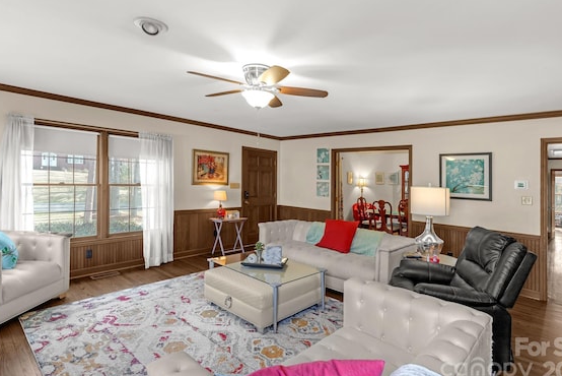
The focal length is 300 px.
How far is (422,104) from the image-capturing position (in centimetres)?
375

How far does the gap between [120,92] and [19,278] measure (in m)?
2.23

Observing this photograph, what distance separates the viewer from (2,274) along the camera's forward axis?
3.07 meters

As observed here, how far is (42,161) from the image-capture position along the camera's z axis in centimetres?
416

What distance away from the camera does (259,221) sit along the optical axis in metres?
6.88

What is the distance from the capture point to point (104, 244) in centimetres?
464

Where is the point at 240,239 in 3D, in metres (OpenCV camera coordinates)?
(-0.79, 1.03, 6.19)

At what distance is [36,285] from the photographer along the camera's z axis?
3256 mm

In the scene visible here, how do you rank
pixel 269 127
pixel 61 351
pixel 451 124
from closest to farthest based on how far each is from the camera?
pixel 61 351
pixel 451 124
pixel 269 127

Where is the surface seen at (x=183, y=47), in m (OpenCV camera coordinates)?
(-0.75, -1.09, 2.37)

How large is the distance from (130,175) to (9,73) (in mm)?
2015

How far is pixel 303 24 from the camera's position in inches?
76.8

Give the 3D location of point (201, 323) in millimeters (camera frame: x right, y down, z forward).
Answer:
(-781, 1339, 3083)

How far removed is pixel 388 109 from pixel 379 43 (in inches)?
81.5

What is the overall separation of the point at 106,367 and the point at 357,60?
3.14 meters

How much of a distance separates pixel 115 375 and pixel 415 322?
7.11ft

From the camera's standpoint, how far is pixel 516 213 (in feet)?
13.5

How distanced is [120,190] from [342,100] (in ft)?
11.9

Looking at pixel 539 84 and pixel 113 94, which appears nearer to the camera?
pixel 539 84

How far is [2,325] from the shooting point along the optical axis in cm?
302

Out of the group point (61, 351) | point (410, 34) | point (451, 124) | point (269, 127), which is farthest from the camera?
point (269, 127)

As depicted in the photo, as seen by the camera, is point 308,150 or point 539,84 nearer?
point 539,84

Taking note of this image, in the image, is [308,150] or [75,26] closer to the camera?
[75,26]
